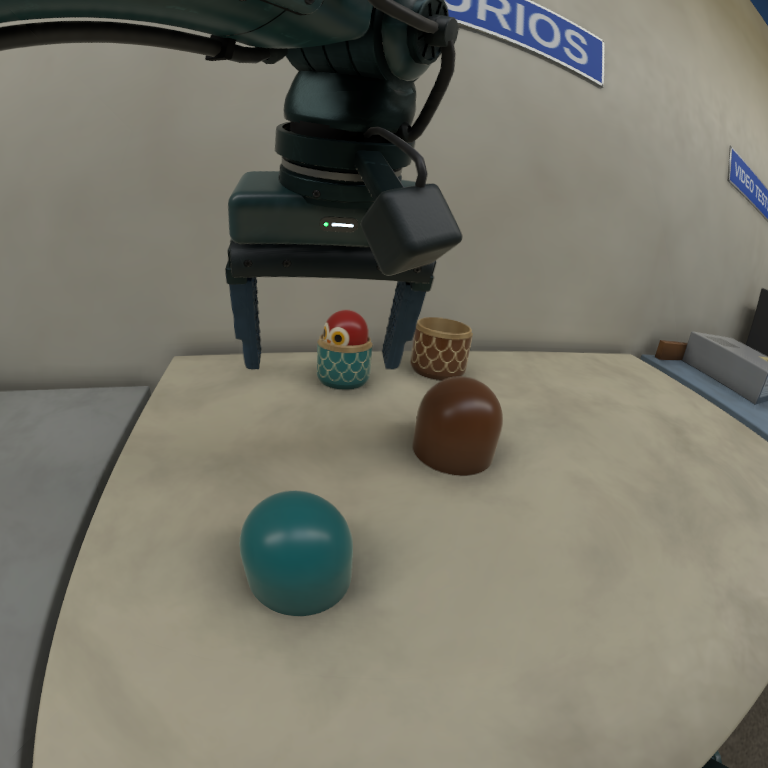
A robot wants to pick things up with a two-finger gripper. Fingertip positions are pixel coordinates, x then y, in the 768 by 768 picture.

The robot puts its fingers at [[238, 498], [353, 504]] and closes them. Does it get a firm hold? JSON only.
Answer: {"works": false, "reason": "slips"}

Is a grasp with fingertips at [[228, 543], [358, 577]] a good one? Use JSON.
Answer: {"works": true}

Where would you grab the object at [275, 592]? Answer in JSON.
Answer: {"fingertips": [[225, 552], [370, 544]]}

